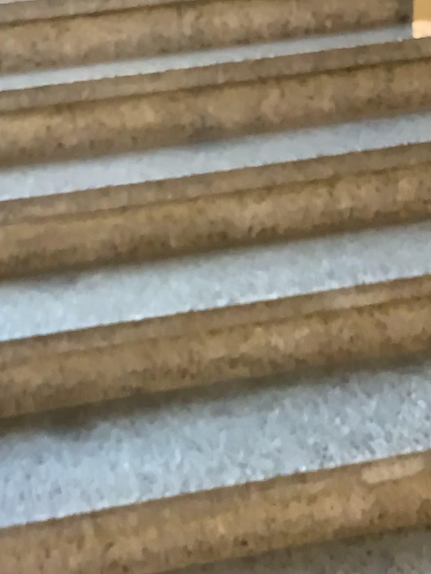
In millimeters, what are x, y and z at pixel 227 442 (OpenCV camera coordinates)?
(20, 251, 1330)

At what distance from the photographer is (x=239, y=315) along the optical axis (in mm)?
1496

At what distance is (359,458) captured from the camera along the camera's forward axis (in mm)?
1269

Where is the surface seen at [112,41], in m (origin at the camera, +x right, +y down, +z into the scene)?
(-0.26, -0.62, 2.16)

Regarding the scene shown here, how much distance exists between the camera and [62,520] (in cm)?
122

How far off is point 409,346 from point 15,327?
0.73 m

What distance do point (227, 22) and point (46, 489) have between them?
1.41 metres

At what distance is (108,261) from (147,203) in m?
0.15

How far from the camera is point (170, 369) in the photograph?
1.52m

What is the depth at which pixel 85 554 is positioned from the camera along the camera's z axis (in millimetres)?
1266

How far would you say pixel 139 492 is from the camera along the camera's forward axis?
48.8 inches

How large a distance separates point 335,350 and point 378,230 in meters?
0.32

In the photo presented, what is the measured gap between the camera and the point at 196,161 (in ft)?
5.92

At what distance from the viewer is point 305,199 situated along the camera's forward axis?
175cm

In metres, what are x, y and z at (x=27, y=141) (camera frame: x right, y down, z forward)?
(-0.43, -0.33, 1.93)

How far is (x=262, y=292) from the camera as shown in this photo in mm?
1506
